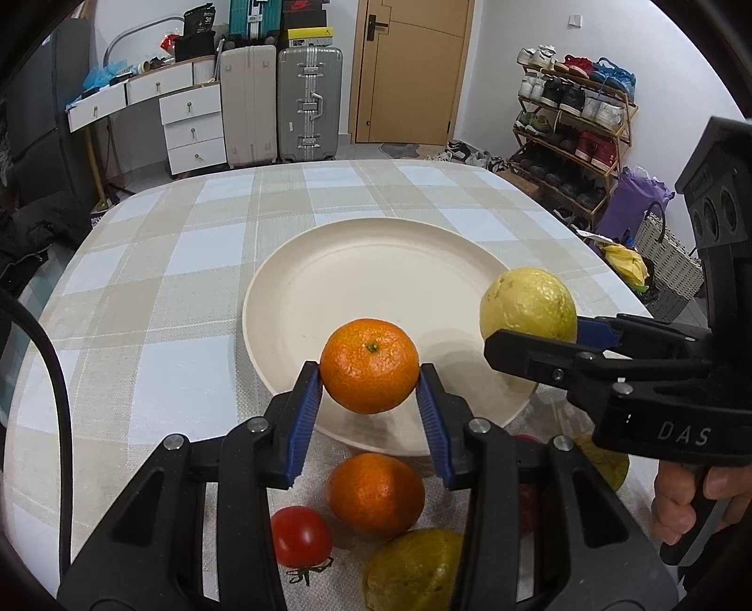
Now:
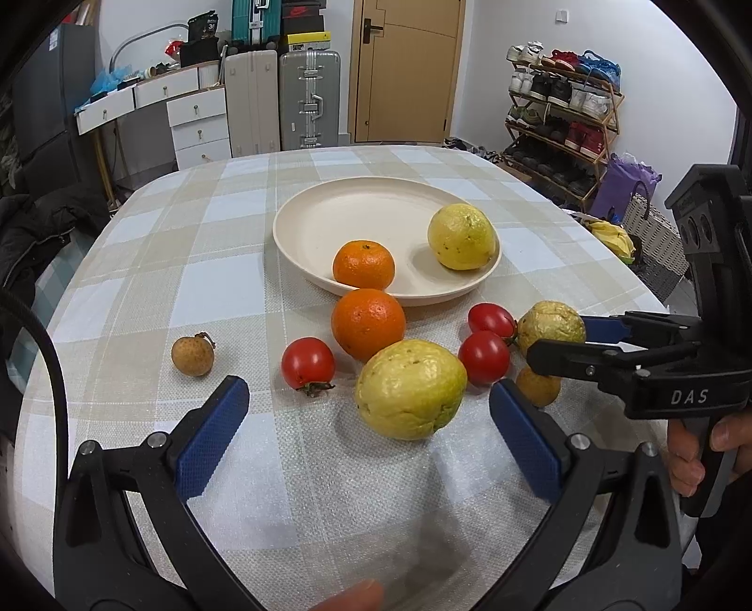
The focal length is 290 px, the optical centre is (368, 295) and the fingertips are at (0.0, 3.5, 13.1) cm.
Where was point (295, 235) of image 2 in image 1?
[276, 310]
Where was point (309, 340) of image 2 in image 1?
[297, 513]
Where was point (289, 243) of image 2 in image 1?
[265, 326]
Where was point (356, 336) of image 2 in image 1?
[357, 523]
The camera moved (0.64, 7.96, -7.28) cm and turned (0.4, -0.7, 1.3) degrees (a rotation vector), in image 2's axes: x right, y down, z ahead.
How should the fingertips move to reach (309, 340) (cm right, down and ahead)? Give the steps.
In image 1: (297, 513)
Lens distortion: too large to triangulate
Depth: about 17.5 cm
Right of the camera: about -3.7 cm
Down from the camera: about 2.8 cm
From the fingertips = (right, down, depth) - fingertips = (-3.7, 2.8, 17.5) - (0.0, 3.5, 13.1) = (-3.7, -0.7, 4.4) cm
Between the fingers? no
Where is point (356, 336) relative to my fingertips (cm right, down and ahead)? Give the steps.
In image 1: (357, 523)
Lens distortion: too large to triangulate
Depth: about 17.3 cm
Right of the camera = (x - centre x) * depth / focal length = (356 - 368) * 17.3 / 290 = -0.7 cm
Down from the camera = (y - centre y) * depth / focal length = (336 - 295) * 17.3 / 290 = 2.4 cm
From the fingertips = (right, down, depth) - fingertips = (-0.7, 2.4, 17.3) - (0.0, 3.5, 13.1) = (-0.7, -1.1, 4.2) cm
Between the fingers? no
